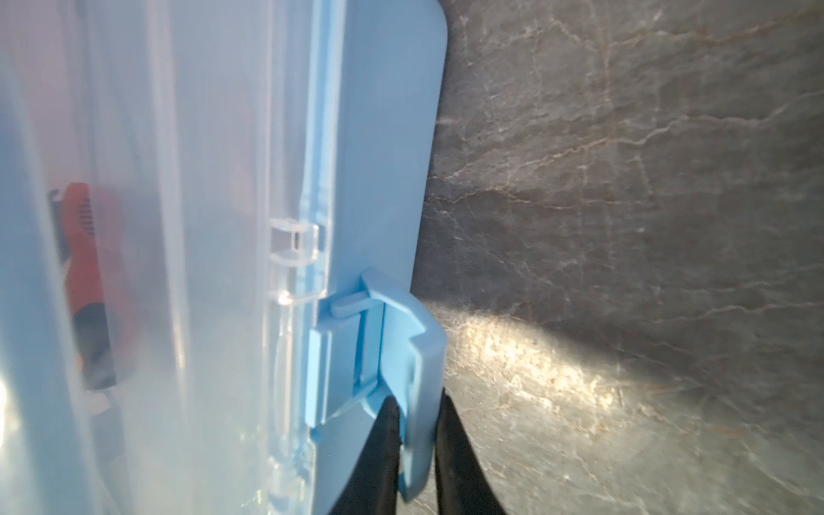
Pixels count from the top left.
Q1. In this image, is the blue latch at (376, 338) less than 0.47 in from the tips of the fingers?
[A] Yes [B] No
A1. [B]

